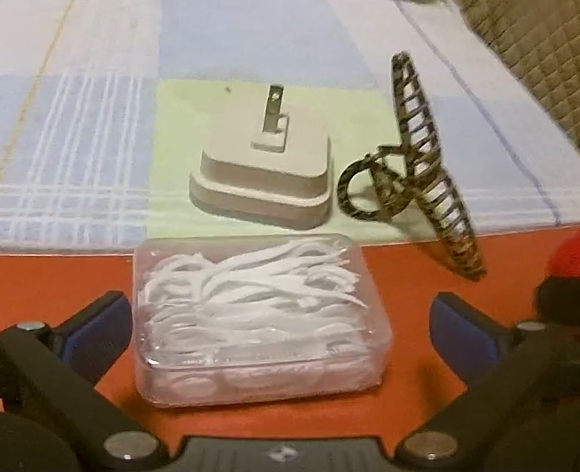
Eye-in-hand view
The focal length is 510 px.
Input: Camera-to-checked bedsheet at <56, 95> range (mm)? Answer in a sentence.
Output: By my estimate, the checked bedsheet at <56, 95> is 271 mm from the camera.
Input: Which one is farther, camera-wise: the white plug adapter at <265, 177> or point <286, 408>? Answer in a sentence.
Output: Comparing how far the white plug adapter at <265, 177> and point <286, 408> are from the camera, the farther is the white plug adapter at <265, 177>.
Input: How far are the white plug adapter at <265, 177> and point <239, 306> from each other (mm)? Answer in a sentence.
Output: The real-world distance between the white plug adapter at <265, 177> and point <239, 306> is approximately 68 mm.
